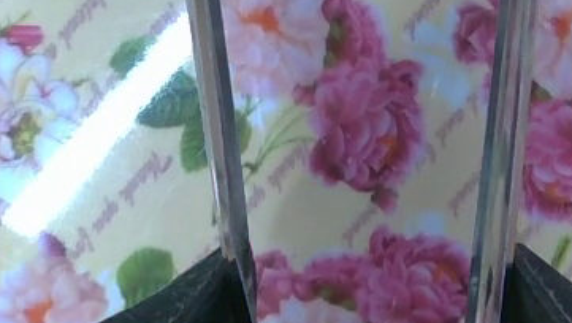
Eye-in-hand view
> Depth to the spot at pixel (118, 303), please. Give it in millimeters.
177 mm.
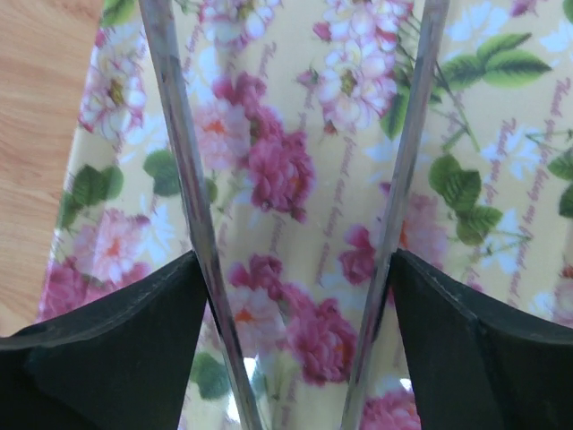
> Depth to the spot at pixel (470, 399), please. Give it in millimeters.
79 mm.
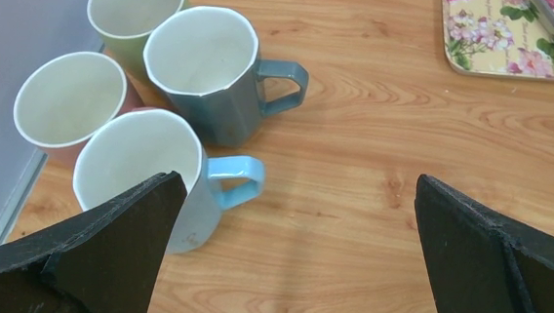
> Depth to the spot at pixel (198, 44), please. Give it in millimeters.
338 mm.
